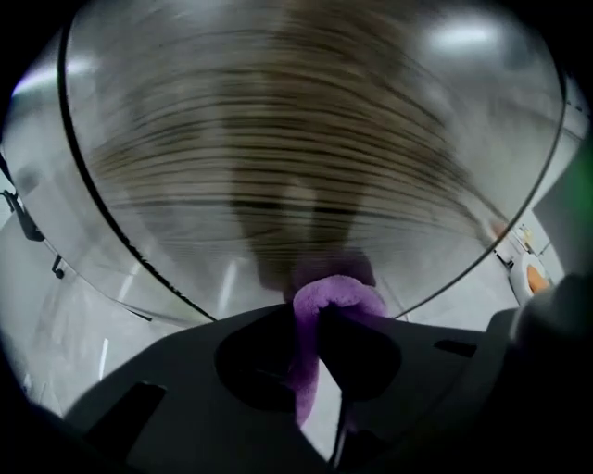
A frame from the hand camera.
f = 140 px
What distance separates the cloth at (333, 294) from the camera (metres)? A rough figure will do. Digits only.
0.09
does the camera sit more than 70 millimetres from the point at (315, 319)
yep
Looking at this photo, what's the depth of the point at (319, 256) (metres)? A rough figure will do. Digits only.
0.07
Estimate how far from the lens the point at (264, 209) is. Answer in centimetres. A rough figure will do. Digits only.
5
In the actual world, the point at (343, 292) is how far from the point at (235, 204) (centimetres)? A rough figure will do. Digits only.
8
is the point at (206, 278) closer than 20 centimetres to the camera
yep
